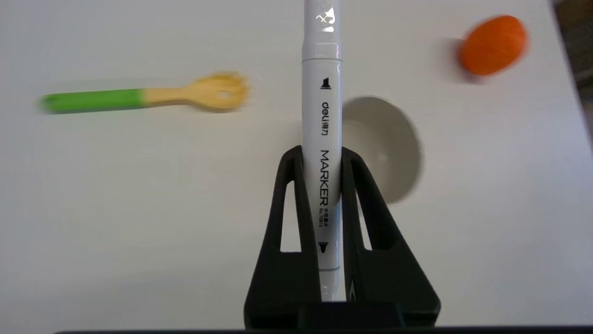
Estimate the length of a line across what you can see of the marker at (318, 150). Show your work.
True size ≈ 1.3 cm
Endpoints: (302, 150), (341, 150)
Apparent size = 341 - 302 = 39 px
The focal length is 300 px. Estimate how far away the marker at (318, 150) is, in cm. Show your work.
Distance from the camera = focal length · true size / apparent size = 300 · 1.3 / 39 = 10.0 cm
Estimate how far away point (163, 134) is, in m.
0.286
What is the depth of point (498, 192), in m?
0.416
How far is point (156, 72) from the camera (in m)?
0.296
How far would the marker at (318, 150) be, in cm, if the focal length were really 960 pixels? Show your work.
Distance from the camera = focal length · true size / apparent size = 960 · 1.3 / 39 = 32.0 cm
